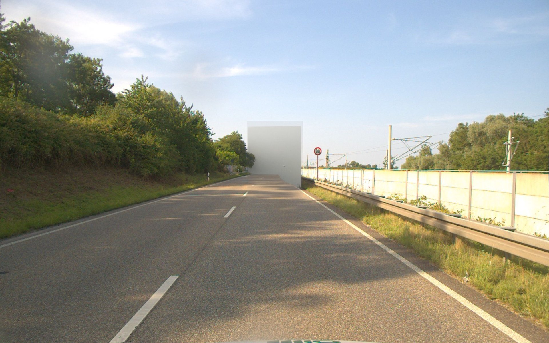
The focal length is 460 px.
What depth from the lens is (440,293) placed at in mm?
5821

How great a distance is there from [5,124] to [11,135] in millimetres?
766

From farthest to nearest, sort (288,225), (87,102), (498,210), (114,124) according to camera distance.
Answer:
(87,102) > (114,124) > (498,210) > (288,225)

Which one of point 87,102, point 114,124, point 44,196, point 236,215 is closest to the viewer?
point 236,215

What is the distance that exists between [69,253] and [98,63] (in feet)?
173

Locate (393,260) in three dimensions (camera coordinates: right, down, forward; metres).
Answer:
(2.00, 1.53, 8.04)

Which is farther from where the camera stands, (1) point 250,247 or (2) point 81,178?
(2) point 81,178

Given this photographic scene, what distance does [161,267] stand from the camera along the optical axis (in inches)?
276

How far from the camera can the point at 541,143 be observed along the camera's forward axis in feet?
251

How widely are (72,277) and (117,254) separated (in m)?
1.66

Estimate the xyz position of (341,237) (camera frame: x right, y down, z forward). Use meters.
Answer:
(1.45, 1.52, 10.72)

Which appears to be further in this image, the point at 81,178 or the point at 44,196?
the point at 81,178

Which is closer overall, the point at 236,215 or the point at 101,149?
the point at 236,215

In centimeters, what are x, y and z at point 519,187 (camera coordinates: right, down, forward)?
(1189, 86, 2283)

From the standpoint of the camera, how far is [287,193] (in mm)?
30037

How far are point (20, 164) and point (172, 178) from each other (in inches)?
917

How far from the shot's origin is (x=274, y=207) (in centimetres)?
1901

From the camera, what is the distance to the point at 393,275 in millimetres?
6907

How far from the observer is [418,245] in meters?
8.71

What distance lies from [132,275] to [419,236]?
6.28m

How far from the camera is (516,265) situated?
23.5 ft

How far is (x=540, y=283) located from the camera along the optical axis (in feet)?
19.1

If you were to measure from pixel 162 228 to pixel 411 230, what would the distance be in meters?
6.12
